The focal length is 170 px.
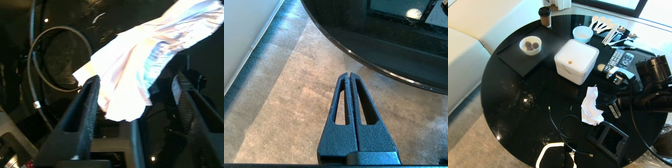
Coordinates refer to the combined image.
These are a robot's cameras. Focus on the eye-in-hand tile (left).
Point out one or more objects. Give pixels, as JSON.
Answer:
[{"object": "crumpled white tissue", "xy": [139, 61]}]

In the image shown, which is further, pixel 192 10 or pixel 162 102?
pixel 162 102

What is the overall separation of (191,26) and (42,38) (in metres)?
0.207

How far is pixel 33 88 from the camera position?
10.42 inches

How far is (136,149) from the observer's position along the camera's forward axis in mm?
181

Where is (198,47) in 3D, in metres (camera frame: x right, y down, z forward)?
(0.096, -0.040, 0.176)

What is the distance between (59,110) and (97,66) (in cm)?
13.2

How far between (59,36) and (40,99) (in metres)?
0.105

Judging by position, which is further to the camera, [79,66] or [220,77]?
[79,66]

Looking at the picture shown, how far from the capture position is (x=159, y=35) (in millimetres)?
157

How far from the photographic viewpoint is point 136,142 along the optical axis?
18.2 centimetres

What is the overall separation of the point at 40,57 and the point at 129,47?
16.2 cm

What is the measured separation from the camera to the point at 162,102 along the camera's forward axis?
0.667 ft

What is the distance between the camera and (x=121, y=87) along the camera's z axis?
0.501ft

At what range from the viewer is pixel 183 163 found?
0.208 metres

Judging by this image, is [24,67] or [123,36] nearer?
[123,36]

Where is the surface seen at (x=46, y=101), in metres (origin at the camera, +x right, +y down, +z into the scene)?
(-0.104, 0.029, 0.270)

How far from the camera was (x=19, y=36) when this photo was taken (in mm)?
268
